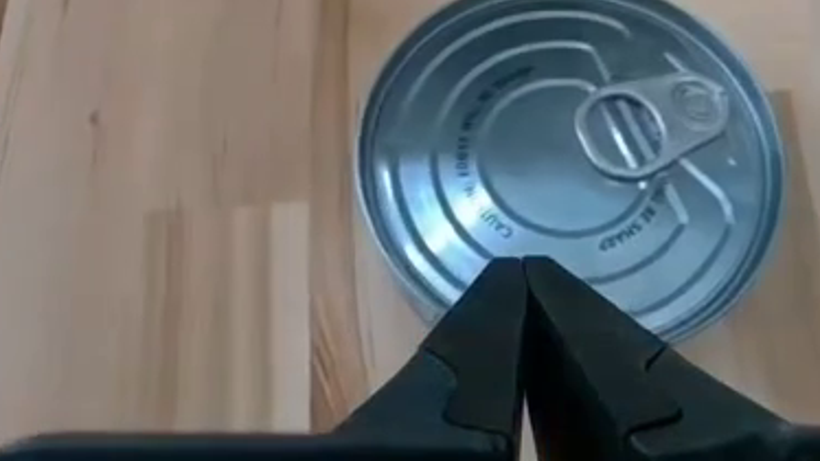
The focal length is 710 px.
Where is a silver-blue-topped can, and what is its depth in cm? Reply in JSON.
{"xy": [573, 132], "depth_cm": 14.1}
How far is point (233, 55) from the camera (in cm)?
19.4
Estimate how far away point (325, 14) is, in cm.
19.9
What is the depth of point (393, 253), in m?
0.135
